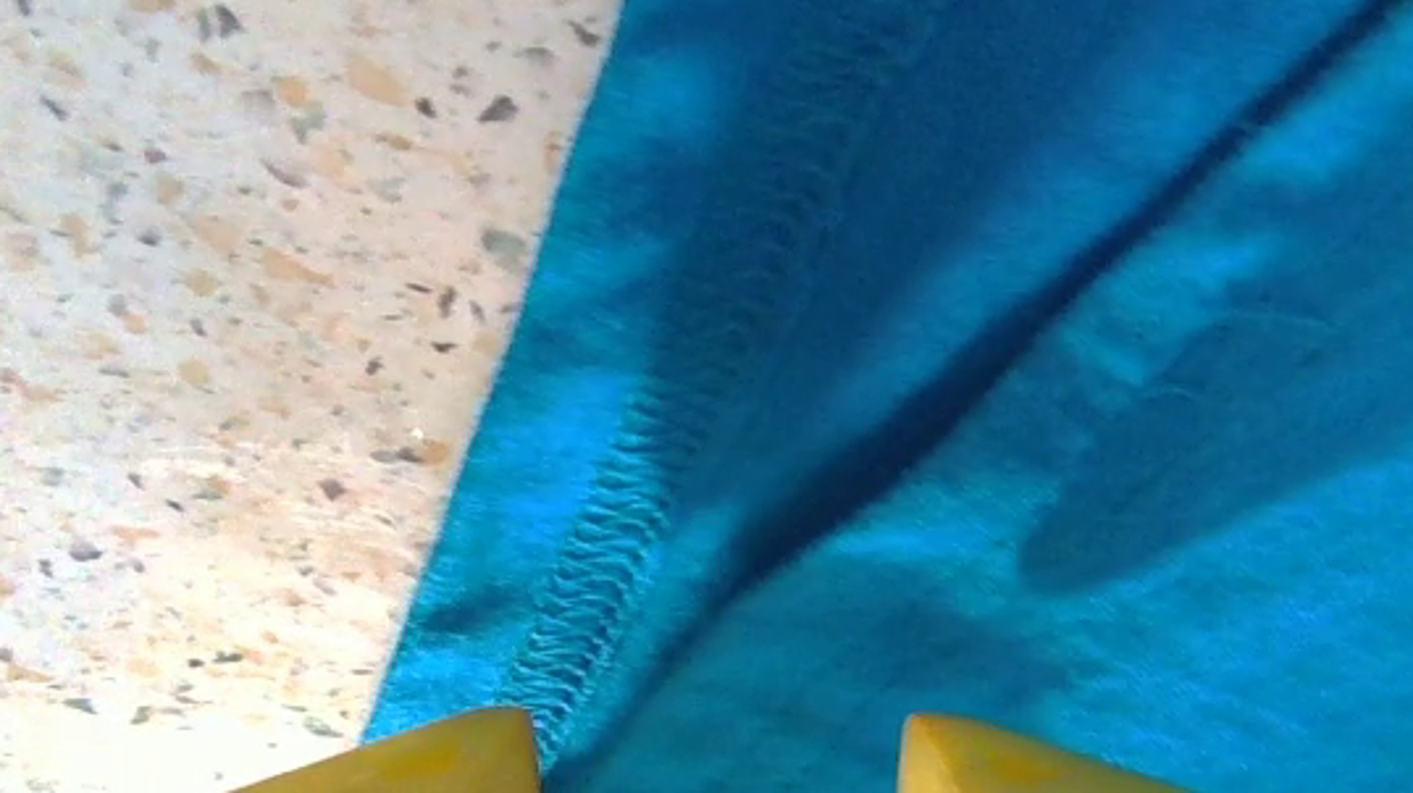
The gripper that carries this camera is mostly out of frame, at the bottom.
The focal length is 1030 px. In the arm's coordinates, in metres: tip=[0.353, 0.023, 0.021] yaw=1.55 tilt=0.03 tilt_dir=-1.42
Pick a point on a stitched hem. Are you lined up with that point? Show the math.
Stitched hem: pixel (650, 473)
Where the gripper would land: (719, 682)
Error right in the picture ≈ -0.006 m
Error up in the picture ≈ 0.025 m
Picture right, in the arm's axes = (cos(yaw), sin(yaw)) = (cos(1.55), sin(1.55)) = (0.021, 1.000)
Picture up, in the arm's axes = (-sin(yaw), cos(yaw)) = (-1.000, 0.021)
Move = error right × picture right + error up × picture up = -0.006 × (0.021, 1.000) + 0.025 × (-1.000, 0.021) = (-0.025, -0.005) m
Target = tip + move = (0.353, 0.023) + (-0.025, -0.005) = (0.328, 0.018) m
Length of the move = √((-0.025)² + (-0.005)²) = 0.025 m
Lined up (within 0.02 m)? 0.025 ≥ 0.02, so no
